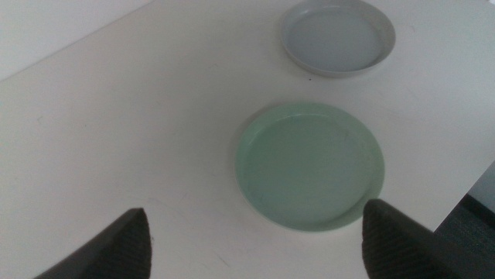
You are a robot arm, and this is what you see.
**How far must you still advance to be level with the mint green bowl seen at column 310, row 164?
A: 13 in
B: 27 in**
A

**Which way is the mint green bowl from the gripper, left or right?
A: right
B: left**
A

